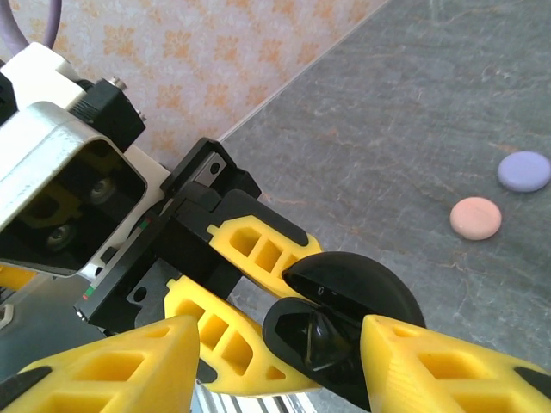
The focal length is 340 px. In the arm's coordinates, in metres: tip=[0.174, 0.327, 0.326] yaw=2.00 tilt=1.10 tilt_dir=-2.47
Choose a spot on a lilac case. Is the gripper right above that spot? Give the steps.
Lilac case: pixel (524, 170)
Where the gripper would land: (303, 341)
Gap right in the image: about 0.164 m
Gap up in the image: about 0.212 m
Image right, in the arm's axes = (cos(yaw), sin(yaw)) = (cos(2.00), sin(2.00)) = (-0.416, 0.909)
Image up, in the arm's axes = (-sin(yaw), cos(yaw)) = (-0.909, -0.416)
Move = gap right * image right + gap up * image up = 0.164 * (-0.416, 0.909) + 0.212 * (-0.909, -0.416) = (-0.261, 0.061) m
Target = tip + move = (0.174, 0.327) + (-0.261, 0.061) = (-0.087, 0.388) m
Length of the move = sqrt((-0.261)^2 + 0.061^2) = 0.268 m
Lined up (within 0.02 m)? 0.268 >= 0.02, so no
